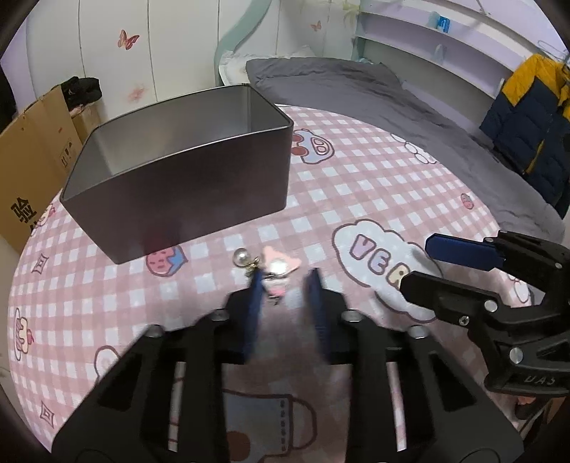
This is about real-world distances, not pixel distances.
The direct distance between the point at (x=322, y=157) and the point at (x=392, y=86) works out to 53.6 in.
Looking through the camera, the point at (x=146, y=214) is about 4.2 in away.
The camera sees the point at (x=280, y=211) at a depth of 6.3 in.
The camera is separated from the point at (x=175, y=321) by 4.1 in.
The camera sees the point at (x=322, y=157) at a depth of 8.1 in.
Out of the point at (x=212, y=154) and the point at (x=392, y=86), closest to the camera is the point at (x=212, y=154).
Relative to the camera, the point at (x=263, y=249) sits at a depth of 5.4 in.
